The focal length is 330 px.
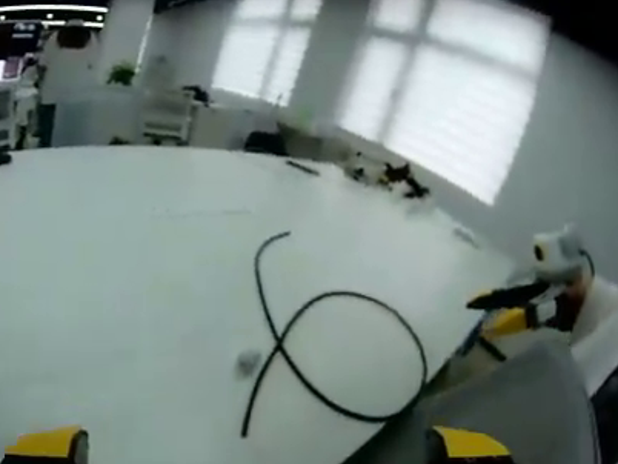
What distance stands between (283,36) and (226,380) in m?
3.807

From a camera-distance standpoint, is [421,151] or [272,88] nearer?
[421,151]

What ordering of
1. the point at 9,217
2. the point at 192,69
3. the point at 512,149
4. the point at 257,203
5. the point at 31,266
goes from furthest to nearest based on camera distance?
the point at 192,69 > the point at 512,149 > the point at 257,203 > the point at 9,217 > the point at 31,266

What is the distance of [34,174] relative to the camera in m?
0.638

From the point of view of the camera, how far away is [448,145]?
2349mm

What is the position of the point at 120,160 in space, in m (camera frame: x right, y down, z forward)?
(-0.588, -0.254, 0.906)

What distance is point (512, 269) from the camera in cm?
157.7

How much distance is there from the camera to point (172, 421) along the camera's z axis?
26.3 centimetres

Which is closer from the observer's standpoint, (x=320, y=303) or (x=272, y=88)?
(x=320, y=303)

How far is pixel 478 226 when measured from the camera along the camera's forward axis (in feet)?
7.384

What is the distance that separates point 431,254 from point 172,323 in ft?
3.098

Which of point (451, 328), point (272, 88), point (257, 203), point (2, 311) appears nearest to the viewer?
point (2, 311)

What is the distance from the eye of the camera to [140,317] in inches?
14.73

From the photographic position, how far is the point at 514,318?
1.176 feet

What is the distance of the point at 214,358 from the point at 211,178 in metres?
0.721

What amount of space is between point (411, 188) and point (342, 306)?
1484mm

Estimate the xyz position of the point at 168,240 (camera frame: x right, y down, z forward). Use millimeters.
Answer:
(-261, 11, 569)

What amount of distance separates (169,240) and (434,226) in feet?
4.346

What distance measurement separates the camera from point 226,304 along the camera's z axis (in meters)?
0.464

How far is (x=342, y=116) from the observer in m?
2.930

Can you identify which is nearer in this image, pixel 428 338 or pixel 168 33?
pixel 428 338

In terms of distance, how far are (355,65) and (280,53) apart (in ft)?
3.341

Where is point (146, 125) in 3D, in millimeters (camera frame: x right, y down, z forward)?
(-1497, -1095, 2749)
